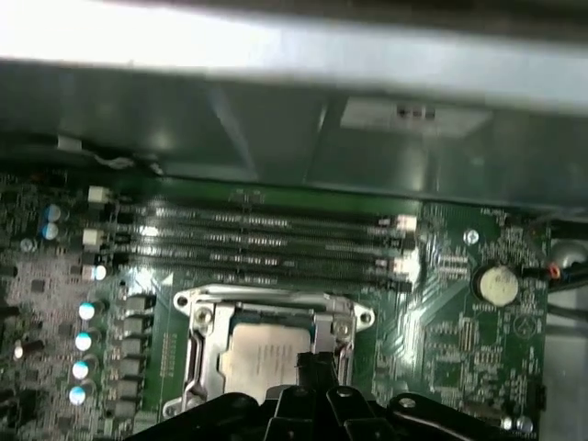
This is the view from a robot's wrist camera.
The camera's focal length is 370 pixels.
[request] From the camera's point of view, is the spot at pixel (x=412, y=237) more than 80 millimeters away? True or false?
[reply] True.
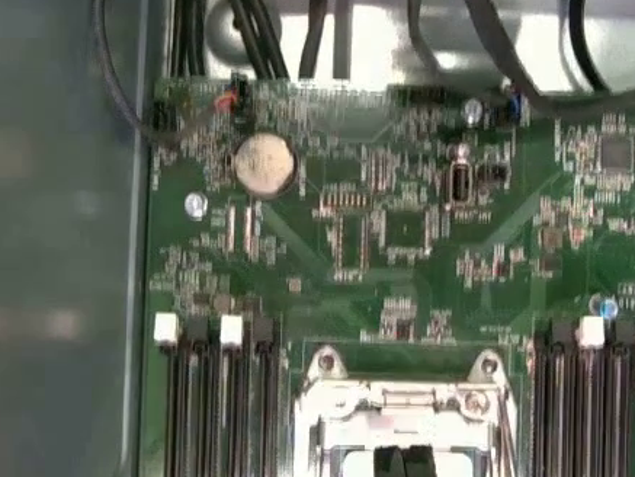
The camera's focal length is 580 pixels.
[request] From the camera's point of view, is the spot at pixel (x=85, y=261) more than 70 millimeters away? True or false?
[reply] True.
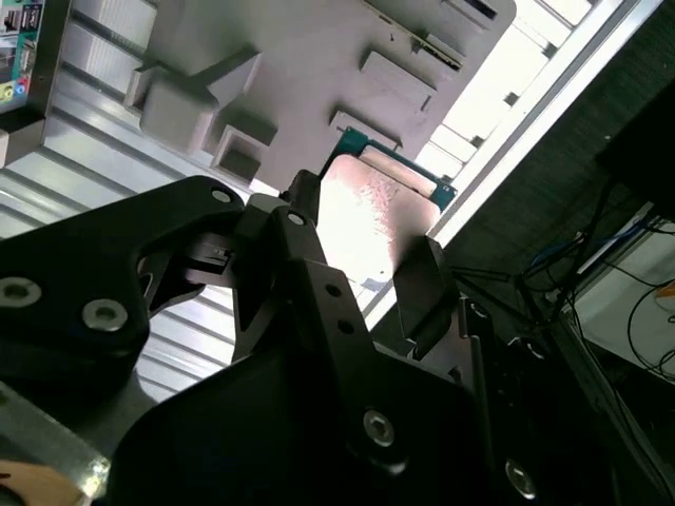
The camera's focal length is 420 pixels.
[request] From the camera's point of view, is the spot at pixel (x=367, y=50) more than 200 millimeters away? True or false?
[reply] True.
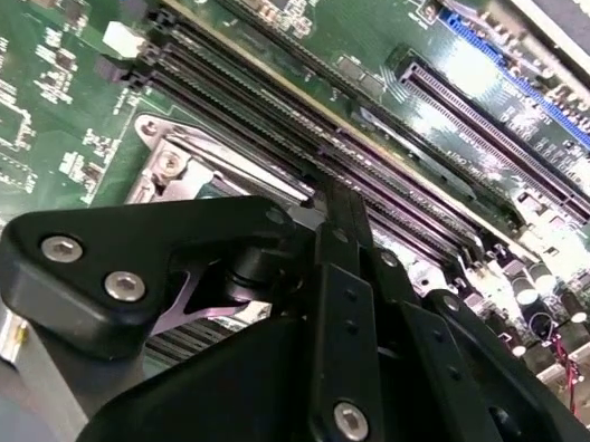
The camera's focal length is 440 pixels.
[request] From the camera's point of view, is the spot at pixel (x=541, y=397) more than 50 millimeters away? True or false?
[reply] True.
